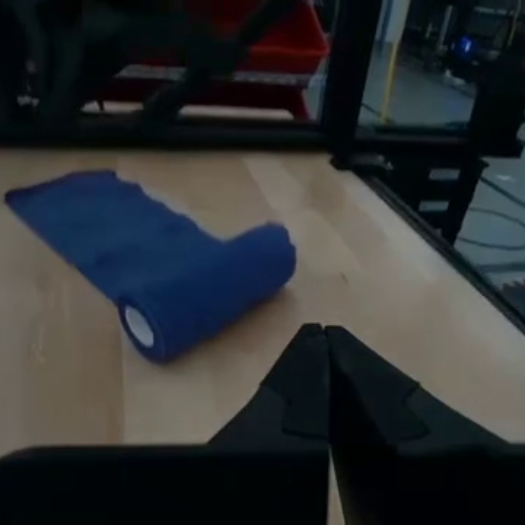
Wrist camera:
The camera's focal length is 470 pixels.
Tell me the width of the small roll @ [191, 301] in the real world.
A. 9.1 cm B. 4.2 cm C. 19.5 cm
B
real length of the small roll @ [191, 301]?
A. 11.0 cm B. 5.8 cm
A
